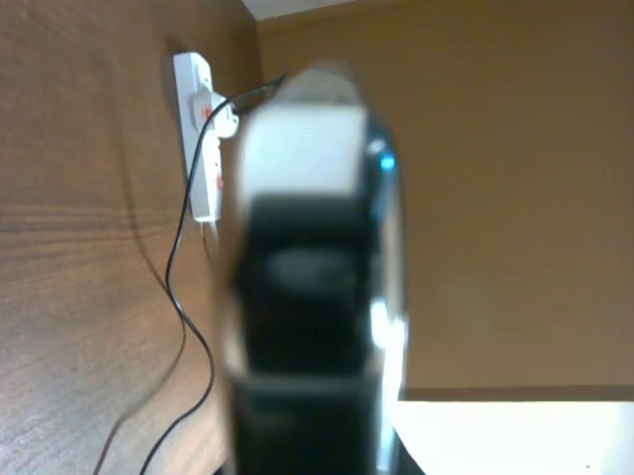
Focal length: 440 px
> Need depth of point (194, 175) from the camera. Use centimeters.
Maybe 53.8 cm.
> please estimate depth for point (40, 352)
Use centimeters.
Estimated at 29.9 cm.
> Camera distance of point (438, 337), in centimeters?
It's roughly 89.0 cm from the lens.
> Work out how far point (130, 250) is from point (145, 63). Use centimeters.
20.6 cm
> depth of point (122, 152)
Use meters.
Looks like 0.415 m.
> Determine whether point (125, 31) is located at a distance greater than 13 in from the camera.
Yes.
